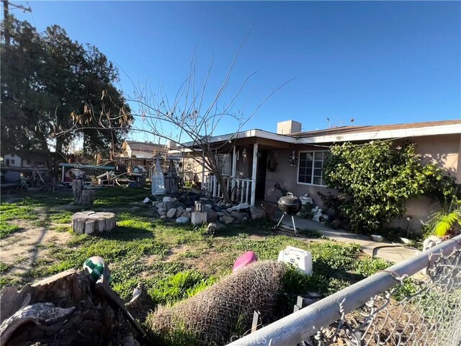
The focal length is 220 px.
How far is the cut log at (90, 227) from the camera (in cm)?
512.9
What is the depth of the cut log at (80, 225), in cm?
519.1
